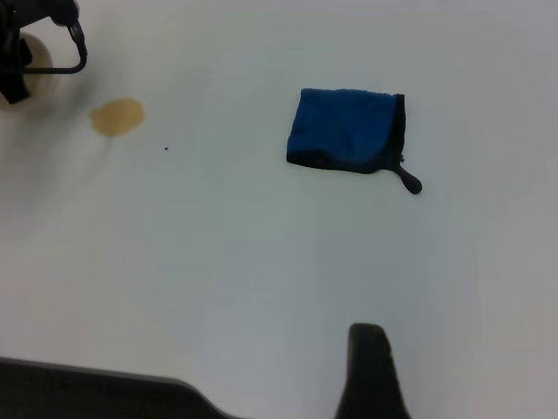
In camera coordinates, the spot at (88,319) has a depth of 19 inches.
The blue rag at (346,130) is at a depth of 23 inches.
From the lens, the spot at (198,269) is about 20 inches away.
